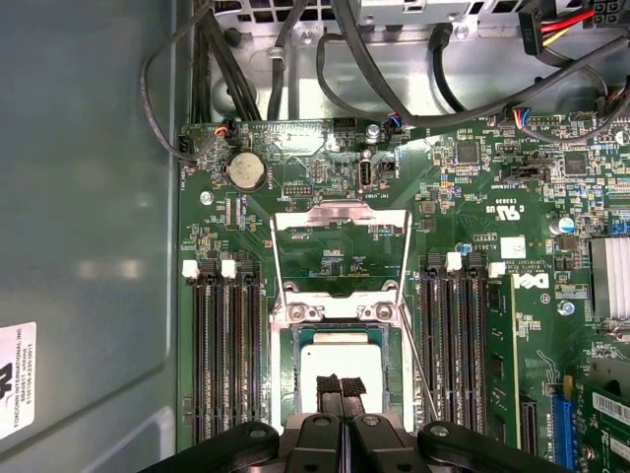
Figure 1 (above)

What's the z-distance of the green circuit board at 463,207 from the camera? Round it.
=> 21 centimeters
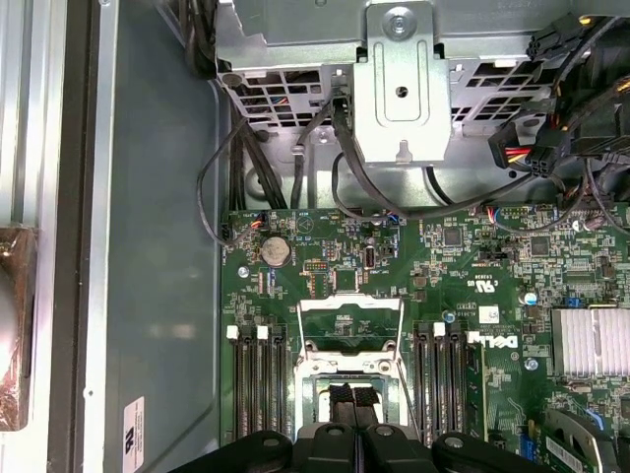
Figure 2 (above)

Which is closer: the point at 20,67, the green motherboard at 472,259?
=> the green motherboard at 472,259
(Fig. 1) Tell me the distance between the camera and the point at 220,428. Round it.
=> 21 centimeters
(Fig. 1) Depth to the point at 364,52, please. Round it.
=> 16 centimeters
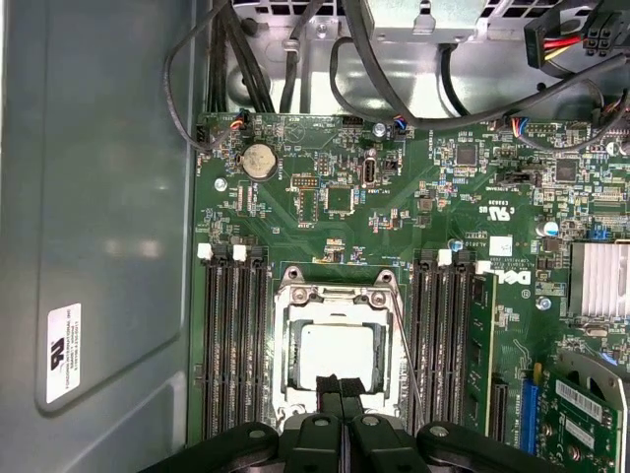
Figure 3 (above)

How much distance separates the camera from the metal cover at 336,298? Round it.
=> 23 centimeters
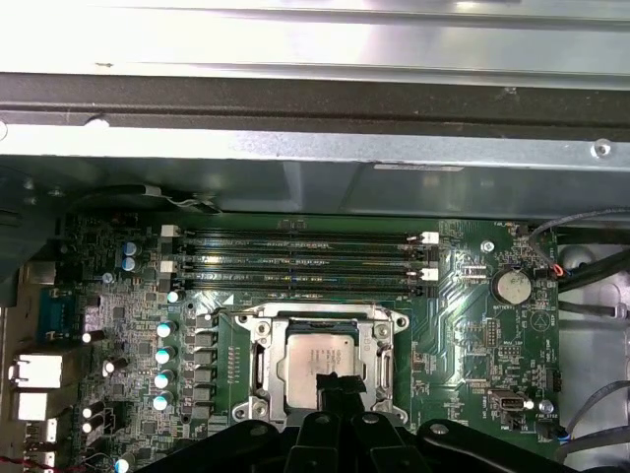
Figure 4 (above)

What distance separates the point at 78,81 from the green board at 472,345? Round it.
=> 23 centimeters
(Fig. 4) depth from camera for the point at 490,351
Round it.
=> 23 centimeters
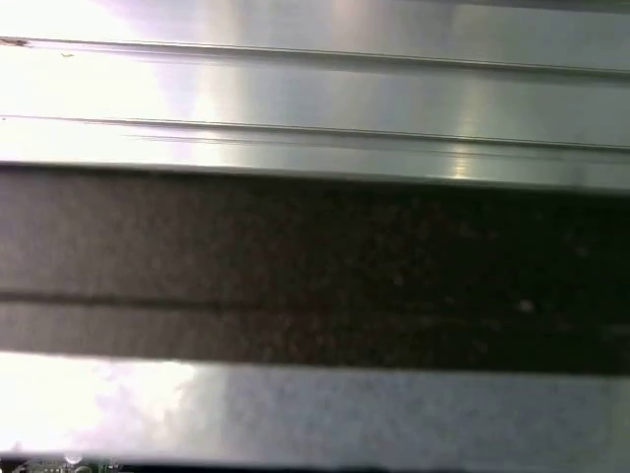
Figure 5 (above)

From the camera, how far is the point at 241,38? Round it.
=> 20 centimeters
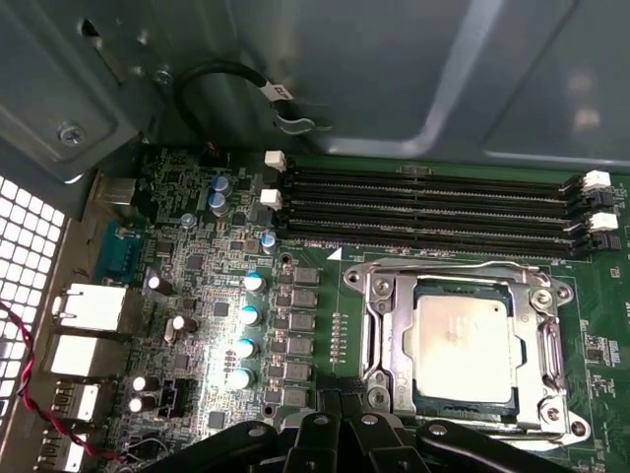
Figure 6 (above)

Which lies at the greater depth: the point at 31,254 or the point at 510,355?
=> the point at 510,355
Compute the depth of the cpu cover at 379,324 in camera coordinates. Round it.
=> 17 centimeters
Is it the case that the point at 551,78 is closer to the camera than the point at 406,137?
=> yes
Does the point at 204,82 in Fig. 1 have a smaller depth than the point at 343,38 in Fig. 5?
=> no
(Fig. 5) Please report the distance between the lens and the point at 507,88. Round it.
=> 21 centimeters
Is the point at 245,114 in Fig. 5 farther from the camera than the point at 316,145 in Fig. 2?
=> no
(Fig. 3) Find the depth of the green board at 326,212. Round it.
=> 23 centimeters
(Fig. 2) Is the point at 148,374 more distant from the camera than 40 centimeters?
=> no
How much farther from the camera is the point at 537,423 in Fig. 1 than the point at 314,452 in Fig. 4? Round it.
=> 11 centimeters
